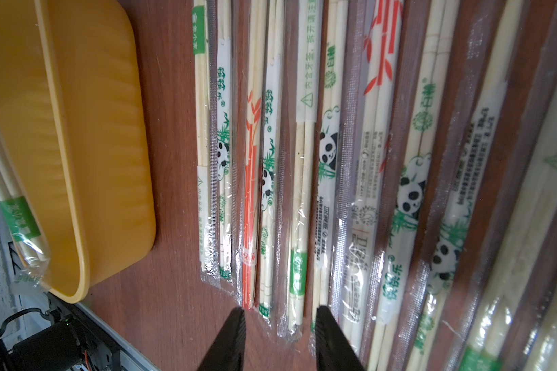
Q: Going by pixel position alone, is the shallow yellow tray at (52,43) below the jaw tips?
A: No.
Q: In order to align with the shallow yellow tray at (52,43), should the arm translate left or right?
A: Left, judging by the image.
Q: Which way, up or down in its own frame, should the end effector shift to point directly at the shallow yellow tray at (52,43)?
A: Go up.
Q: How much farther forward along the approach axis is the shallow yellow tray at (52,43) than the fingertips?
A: Something like 3.4in.
